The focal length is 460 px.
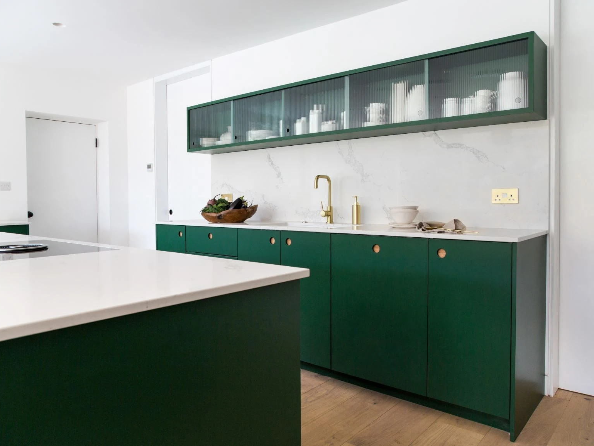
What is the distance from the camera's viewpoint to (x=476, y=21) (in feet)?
8.52

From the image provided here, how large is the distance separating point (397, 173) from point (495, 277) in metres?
1.11

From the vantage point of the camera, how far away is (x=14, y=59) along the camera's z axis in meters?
4.39

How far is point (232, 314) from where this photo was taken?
1166 millimetres

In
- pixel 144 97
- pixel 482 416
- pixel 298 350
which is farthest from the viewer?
pixel 144 97

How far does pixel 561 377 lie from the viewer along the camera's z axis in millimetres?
2441

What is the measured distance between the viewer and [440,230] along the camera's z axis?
2204mm

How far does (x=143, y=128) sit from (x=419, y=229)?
12.7 feet

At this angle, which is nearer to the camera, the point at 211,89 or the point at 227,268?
the point at 227,268

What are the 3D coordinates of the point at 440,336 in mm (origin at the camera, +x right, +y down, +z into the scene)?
(670, 531, 2150)

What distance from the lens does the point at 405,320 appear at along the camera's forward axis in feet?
7.45

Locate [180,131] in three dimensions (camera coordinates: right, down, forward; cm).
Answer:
(-124, -97, 496)

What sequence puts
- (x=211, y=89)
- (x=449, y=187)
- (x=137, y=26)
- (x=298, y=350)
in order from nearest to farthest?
(x=298, y=350) < (x=449, y=187) < (x=137, y=26) < (x=211, y=89)

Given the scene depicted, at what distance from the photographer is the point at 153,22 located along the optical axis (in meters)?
3.41

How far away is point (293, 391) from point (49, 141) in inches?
186

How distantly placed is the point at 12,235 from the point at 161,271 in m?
1.97

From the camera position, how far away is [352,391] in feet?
8.15

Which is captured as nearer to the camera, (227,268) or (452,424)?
(227,268)

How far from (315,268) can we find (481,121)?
1.19 m

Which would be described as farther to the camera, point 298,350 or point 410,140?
point 410,140

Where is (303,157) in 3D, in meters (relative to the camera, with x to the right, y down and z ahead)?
(0.05, -0.49, 3.44)

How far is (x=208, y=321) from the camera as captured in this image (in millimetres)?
1116

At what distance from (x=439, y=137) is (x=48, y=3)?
2695mm
